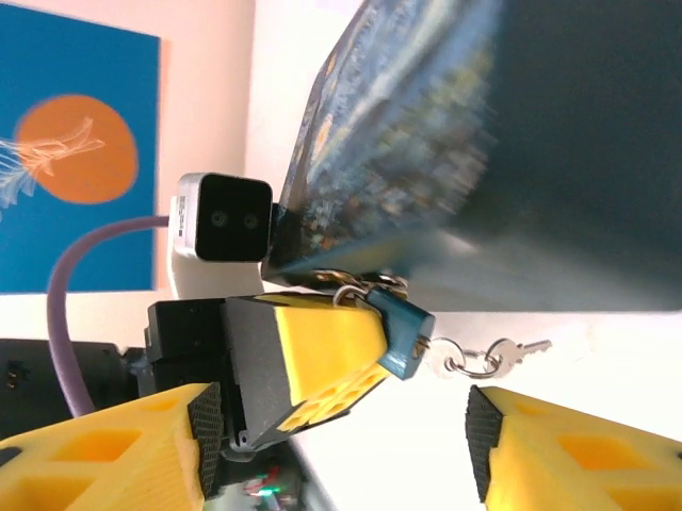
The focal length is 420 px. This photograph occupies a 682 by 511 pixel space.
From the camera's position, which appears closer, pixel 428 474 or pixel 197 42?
pixel 428 474

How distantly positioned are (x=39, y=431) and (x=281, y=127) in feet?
1.605

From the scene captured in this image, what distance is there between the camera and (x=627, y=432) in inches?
2.72

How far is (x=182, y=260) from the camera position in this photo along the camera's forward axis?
0.669 feet

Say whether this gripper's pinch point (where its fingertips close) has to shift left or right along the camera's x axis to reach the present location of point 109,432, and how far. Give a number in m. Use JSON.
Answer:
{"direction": "left", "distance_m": 0.041}

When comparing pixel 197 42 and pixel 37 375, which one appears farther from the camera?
pixel 197 42

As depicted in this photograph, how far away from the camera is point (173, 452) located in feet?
0.229

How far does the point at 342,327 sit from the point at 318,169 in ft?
0.204

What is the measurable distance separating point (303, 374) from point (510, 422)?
0.083m

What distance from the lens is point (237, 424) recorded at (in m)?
0.176

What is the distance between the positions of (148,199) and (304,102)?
0.375 meters

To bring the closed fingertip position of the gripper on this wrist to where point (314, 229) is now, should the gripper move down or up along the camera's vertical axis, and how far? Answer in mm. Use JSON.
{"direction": "up", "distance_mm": 44}

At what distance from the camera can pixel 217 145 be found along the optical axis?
2.371ft

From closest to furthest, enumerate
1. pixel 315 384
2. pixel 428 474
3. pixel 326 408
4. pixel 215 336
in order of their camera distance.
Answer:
pixel 315 384 < pixel 326 408 < pixel 215 336 < pixel 428 474

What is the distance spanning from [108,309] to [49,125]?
299mm

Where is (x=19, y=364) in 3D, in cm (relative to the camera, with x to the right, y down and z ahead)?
(-14.8, 5.1, 19.2)

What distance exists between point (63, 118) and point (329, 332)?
66.8 centimetres

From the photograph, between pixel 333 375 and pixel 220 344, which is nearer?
pixel 333 375

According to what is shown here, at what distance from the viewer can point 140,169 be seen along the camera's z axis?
68.0cm

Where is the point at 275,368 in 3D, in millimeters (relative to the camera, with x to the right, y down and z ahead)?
(-23, 41, 151)

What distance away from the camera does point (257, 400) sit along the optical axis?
15.9 cm

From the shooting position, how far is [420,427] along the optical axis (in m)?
0.270

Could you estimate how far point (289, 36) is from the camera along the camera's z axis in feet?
1.636

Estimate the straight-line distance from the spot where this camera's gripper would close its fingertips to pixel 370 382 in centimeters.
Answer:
7.2

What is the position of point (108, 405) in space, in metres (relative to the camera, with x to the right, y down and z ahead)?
(-0.116, 0.075, 0.209)

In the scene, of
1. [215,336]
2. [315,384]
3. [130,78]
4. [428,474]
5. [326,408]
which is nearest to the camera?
[315,384]

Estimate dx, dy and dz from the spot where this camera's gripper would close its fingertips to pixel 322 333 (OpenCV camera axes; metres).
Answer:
(-0.007, -0.006, 0.053)
